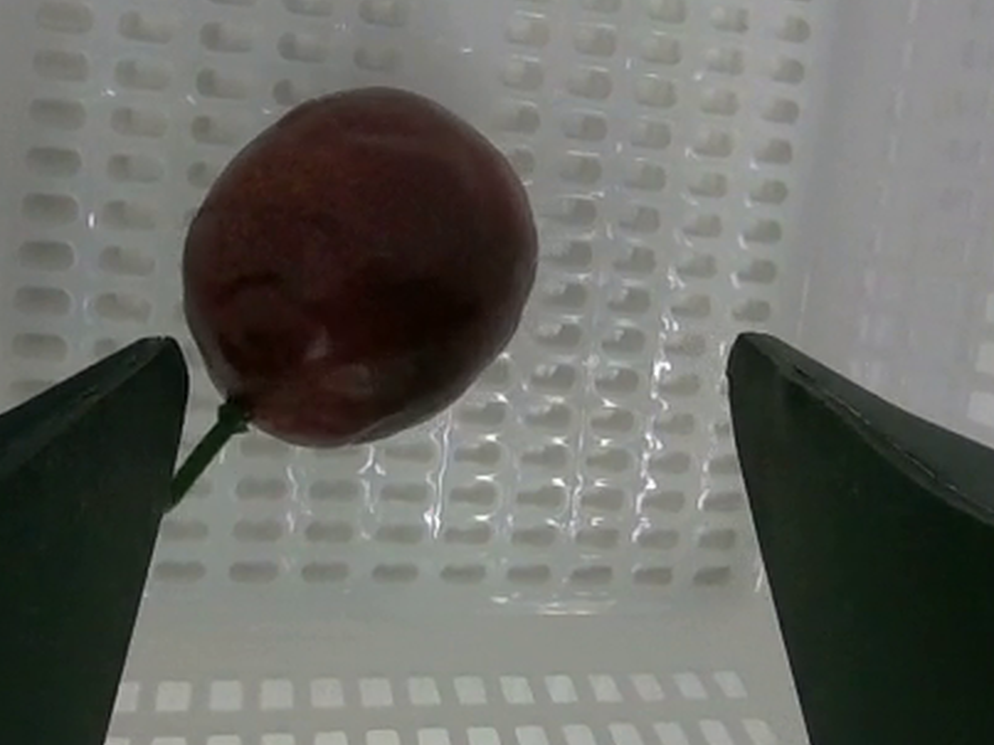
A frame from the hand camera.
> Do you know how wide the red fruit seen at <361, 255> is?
6.3 cm.
